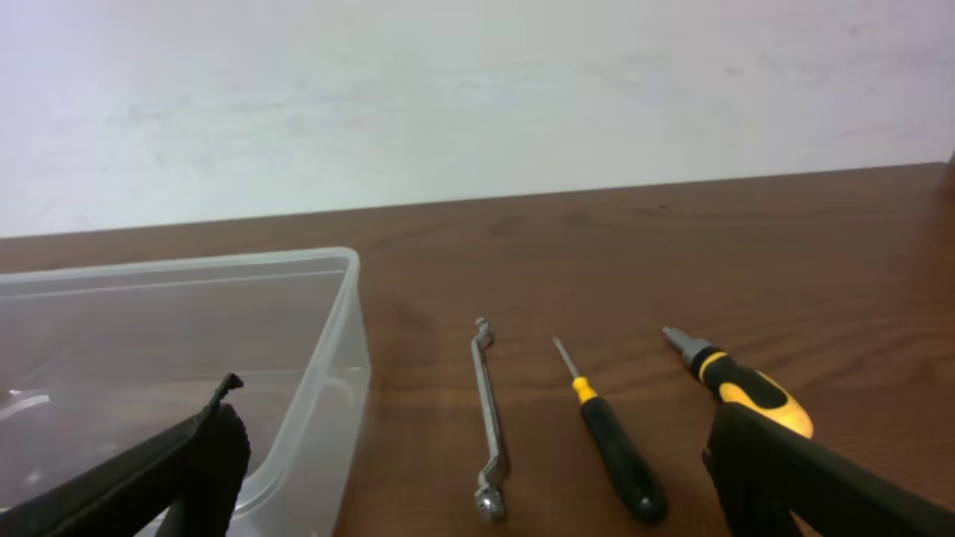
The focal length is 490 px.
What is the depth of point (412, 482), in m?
0.278
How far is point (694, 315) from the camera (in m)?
0.382
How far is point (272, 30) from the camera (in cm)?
52.2
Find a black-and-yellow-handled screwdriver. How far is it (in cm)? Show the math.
Location: (737, 382)
Edge pixels: (670, 345), (812, 427)
Size in the image = sqrt((812 - 670)^2 + (427 - 345)^2) = 164 px
Real size: about 10.3 cm
Distance = focal length * real size / size in the image = 490 * 10.3 / 164 = 30.8 cm
